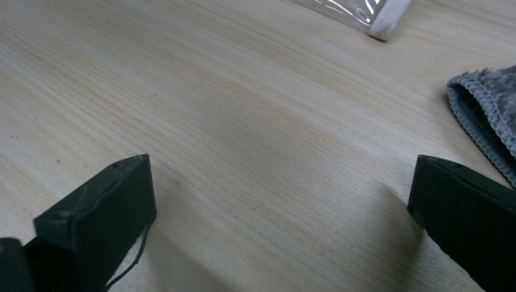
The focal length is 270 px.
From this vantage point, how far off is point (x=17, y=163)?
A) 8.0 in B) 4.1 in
B
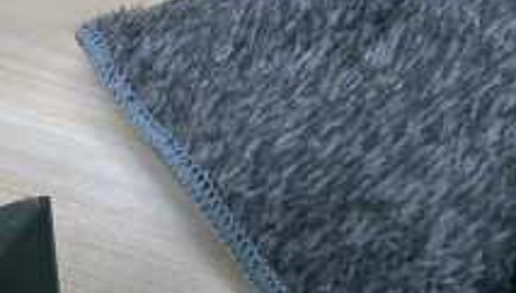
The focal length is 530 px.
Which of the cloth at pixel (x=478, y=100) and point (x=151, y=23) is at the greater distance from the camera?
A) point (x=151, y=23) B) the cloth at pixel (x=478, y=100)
A
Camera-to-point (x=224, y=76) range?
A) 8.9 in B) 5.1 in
B
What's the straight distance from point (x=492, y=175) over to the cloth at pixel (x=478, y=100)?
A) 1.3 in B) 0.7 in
B
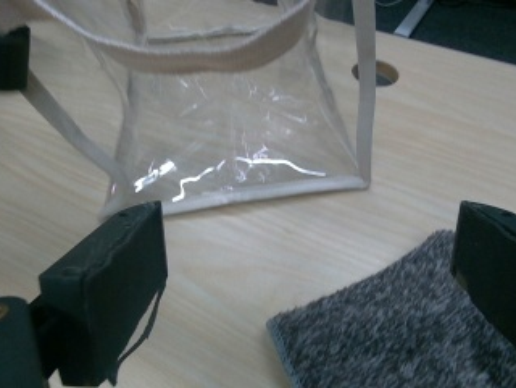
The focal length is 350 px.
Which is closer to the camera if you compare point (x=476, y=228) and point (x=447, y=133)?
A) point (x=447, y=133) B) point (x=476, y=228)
B
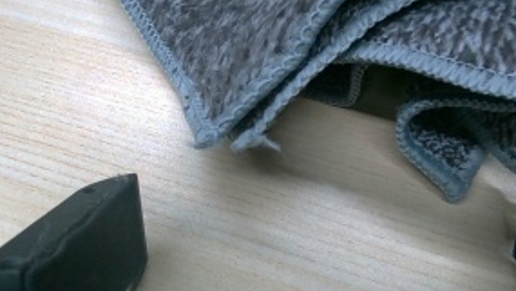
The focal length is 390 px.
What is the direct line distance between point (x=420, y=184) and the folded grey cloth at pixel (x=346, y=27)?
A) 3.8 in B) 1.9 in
B
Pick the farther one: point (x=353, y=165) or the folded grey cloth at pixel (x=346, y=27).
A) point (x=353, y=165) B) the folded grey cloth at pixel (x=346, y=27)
A
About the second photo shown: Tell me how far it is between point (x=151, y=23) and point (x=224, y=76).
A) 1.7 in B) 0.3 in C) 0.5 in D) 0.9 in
D
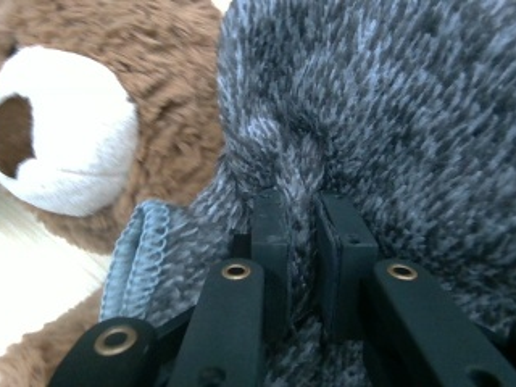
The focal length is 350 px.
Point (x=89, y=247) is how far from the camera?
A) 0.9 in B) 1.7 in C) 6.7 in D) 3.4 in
C
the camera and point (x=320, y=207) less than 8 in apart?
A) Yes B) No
A
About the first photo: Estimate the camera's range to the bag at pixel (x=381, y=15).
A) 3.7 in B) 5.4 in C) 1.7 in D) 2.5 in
B
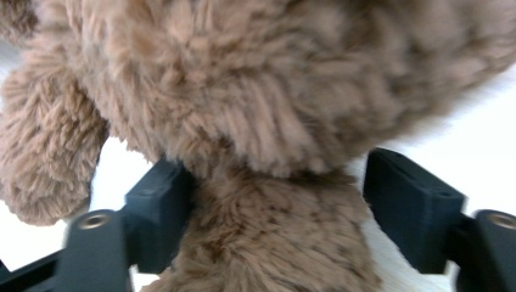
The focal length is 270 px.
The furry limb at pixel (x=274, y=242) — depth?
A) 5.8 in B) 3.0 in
B
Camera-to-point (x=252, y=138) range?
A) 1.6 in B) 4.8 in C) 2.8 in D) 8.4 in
C
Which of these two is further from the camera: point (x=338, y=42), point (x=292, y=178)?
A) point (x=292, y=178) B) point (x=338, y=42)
A
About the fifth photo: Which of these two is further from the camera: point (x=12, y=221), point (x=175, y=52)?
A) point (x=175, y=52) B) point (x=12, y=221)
B
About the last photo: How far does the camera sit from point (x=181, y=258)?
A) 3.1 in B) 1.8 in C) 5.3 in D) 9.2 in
A
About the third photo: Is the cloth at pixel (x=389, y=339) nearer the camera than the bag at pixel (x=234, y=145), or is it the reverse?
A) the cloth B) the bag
A
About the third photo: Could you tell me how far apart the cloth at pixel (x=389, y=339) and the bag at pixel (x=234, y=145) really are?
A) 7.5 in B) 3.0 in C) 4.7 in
A
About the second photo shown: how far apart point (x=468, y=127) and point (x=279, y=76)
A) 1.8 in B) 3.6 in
A
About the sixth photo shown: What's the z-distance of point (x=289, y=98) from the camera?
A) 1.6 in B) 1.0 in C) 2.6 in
C
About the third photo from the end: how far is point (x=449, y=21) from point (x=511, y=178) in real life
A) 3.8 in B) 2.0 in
B
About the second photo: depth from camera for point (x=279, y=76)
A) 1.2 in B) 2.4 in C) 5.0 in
C
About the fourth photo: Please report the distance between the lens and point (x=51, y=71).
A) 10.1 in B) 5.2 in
B
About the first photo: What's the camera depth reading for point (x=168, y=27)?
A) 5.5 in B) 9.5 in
A
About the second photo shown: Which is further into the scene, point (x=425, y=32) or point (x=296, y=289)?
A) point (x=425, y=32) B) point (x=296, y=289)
A
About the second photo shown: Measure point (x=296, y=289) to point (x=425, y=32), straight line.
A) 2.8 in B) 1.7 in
A
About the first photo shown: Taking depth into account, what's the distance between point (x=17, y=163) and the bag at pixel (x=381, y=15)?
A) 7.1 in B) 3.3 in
A
